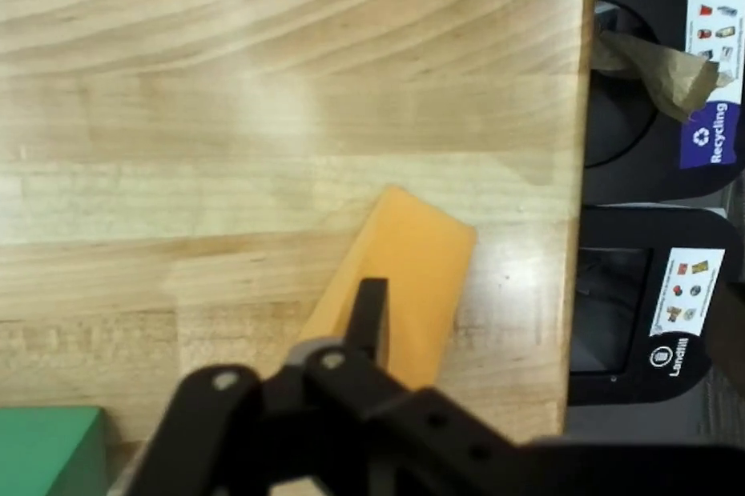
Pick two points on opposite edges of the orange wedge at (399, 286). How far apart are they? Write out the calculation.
True size ≈ 4.2 cm
Opposite edges: (341, 262), (456, 310)
Size in pixels = sqrt((456 - 341)^2 + (310 - 262)^2) = 125 px
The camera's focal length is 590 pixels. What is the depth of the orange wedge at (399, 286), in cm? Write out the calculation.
Distance = focal length * true size / size in pixels = 590 * 4.2 / 125 = 19.8 cm
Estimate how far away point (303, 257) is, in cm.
21.4
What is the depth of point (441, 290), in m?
0.198
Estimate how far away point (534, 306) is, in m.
0.233
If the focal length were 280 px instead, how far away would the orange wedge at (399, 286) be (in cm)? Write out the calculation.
Distance = focal length * true size / size in pixels = 280 * 4.2 / 125 = 9.4 cm
